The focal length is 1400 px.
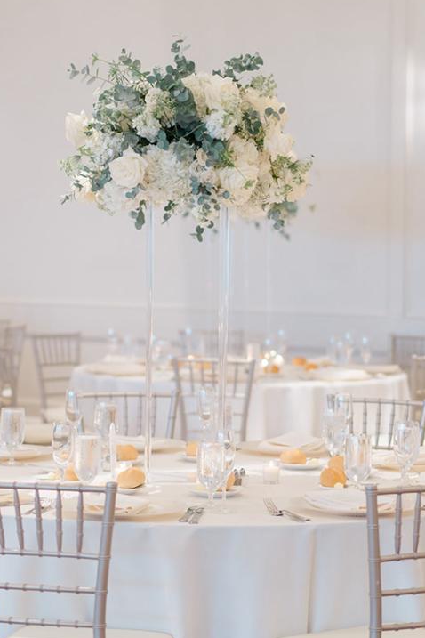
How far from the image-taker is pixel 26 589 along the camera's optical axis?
11.4ft

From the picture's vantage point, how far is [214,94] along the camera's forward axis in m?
4.06

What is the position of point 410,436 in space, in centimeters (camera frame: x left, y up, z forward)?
(-57, -34, 408)

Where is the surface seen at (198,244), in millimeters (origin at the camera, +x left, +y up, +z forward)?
(93, 503, 9416)

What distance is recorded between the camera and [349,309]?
9.03 meters

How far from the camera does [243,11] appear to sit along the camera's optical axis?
9.26m

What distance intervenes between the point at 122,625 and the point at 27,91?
676cm

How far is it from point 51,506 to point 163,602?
40 centimetres

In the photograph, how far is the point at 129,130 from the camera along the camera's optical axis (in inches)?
162

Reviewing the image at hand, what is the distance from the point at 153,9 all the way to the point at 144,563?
21.2 feet

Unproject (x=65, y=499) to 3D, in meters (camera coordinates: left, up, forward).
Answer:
(0.41, -0.51, 3.94)

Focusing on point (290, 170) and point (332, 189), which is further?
point (332, 189)

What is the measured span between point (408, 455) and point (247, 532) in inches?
25.3

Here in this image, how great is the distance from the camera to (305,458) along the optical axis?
4589 millimetres

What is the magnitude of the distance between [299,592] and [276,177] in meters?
1.26

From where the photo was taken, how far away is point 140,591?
3735 millimetres

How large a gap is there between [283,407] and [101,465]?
3.27 meters

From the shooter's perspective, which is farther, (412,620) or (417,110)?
(417,110)

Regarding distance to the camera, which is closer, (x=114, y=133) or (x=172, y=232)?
(x=114, y=133)

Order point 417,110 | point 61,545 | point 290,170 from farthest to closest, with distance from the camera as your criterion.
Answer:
point 417,110 > point 290,170 > point 61,545

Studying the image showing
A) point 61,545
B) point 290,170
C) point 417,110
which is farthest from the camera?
point 417,110

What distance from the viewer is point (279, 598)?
371cm

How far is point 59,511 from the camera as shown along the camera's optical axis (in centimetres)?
339
